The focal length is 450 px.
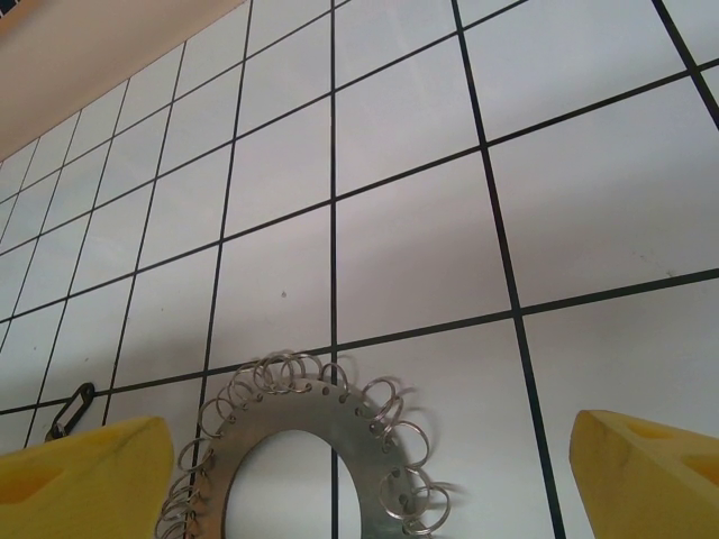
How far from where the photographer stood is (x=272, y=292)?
287 millimetres

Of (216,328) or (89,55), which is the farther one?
(89,55)

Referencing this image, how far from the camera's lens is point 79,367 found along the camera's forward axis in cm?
36.5

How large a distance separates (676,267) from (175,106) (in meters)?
0.458

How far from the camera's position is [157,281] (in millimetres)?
356

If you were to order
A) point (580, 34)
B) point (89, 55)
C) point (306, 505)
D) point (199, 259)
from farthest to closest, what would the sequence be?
1. point (89, 55)
2. point (199, 259)
3. point (580, 34)
4. point (306, 505)

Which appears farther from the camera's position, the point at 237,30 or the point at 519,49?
the point at 237,30

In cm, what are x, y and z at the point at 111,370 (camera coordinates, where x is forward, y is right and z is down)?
(34.2, -19.2, 7.5)

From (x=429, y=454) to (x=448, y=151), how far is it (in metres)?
0.166

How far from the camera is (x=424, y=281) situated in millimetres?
236

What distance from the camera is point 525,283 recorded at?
0.684 ft

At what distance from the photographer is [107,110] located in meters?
0.548

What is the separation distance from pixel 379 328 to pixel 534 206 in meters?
0.101

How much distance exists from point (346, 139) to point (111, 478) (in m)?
0.269

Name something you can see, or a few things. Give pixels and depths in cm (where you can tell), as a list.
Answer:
- key (75, 410): 34.0 cm
- keyring (303, 434)

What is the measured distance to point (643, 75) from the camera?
8.58 inches

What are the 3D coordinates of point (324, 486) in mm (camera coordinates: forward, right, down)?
(220, -17, 106)

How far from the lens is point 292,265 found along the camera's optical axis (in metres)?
0.288
